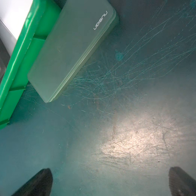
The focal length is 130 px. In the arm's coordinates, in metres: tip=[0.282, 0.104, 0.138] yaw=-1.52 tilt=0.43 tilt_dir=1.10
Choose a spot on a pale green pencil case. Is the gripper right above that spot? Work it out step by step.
Pale green pencil case: at (71, 50)
Spot straight below the gripper: (137, 119)
Error right in the picture ~ -0.106 m
Error up in the picture ~ 0.105 m
Picture right, in the arm's axes = (cos(yaw), sin(yaw)) = (cos(-1.52), sin(-1.52)) = (0.051, -0.999)
Picture up, in the arm's axes = (-sin(yaw), cos(yaw)) = (0.999, 0.051)
Move = error right * picture right + error up * picture up = -0.106 * (0.051, -0.999) + 0.105 * (0.999, 0.051) = (0.099, 0.111) m
New position = tip + move = (0.282, 0.104) + (0.099, 0.111) = (0.381, 0.215) m
Distance to move = sqrt(0.099**2 + 0.111**2) = 0.149 m
Lined up (within 0.02 m)? 0.149 >= 0.02, so no
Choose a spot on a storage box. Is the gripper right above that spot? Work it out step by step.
Storage box: at (21, 64)
Spot straight below the gripper: (137, 119)
Error right in the picture ~ -0.203 m
Error up in the picture ~ 0.086 m
Picture right, in the arm's axes = (cos(yaw), sin(yaw)) = (cos(-1.52), sin(-1.52)) = (0.051, -0.999)
Picture up, in the arm's axes = (-sin(yaw), cos(yaw)) = (0.999, 0.051)
Move = error right * picture right + error up * picture up = -0.203 * (0.051, -0.999) + 0.086 * (0.999, 0.051) = (0.076, 0.207) m
New position = tip + move = (0.282, 0.104) + (0.076, 0.207) = (0.358, 0.311) m
Distance to move = sqrt(0.076**2 + 0.207**2) = 0.221 m
Lined up (within 0.02 m)? 0.221 >= 0.02, so no
